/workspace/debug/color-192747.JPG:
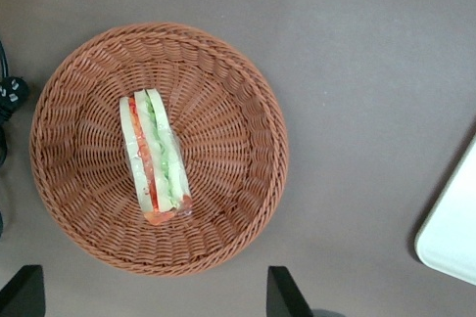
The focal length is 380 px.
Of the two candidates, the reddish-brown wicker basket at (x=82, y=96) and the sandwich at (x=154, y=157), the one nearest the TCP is the sandwich.
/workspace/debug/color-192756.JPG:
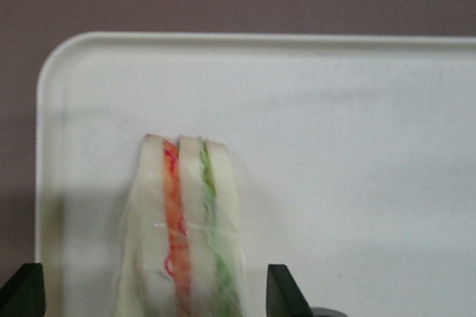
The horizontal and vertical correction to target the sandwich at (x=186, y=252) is 0.012 meters right and 0.002 meters up.
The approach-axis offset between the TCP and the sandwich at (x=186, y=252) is 0.013 meters.
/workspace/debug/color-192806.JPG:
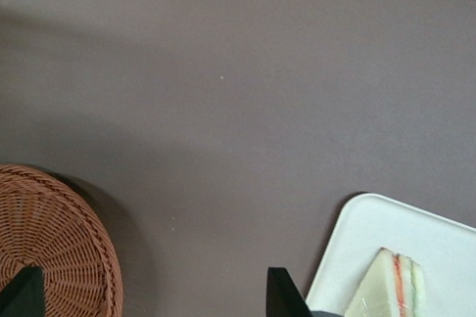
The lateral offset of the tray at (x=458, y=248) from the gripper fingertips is 0.318 meters right.
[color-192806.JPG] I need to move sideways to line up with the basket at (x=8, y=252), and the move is 0.224 meters left.
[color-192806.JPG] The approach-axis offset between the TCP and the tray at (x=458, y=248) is 0.244 meters.
